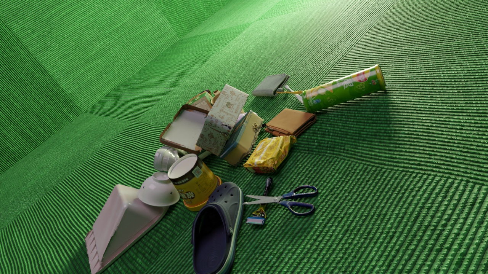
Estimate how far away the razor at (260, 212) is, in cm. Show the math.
Edges: (268, 177), (257, 224)
Physical size across the view ~ 11.0 cm
Apparent size = sqrt((268 - 257)**2 + (224 - 177)**2) = 48 px
Focal length ~ 350 px
Depth = focal length * physical size / apparent size = 350 * 11.0 / 48 = 80.2 cm
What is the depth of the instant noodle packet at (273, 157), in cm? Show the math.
Edges: (243, 166), (295, 137)
Physical size across the view ~ 15.6 cm
Apparent size = sqrt((295 - 243)**2 + (166 - 137)**2) = 60 px
Depth = focal length * physical size / apparent size = 350 * 15.6 / 60 = 91.0 cm
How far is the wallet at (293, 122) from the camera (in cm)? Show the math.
Edges: (268, 121), (314, 123)
Physical size across the view ~ 13.0 cm
Apparent size = sqrt((314 - 268)**2 + (123 - 121)**2) = 46 px
Depth = focal length * physical size / apparent size = 350 * 13.0 / 46 = 98.9 cm
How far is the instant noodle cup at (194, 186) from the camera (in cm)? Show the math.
Edges: (172, 164), (207, 200)
Physical size across the view ~ 13.4 cm
Apparent size = sqrt((207 - 172)**2 + (200 - 164)**2) = 50 px
Depth = focal length * physical size / apparent size = 350 * 13.4 / 50 = 93.8 cm
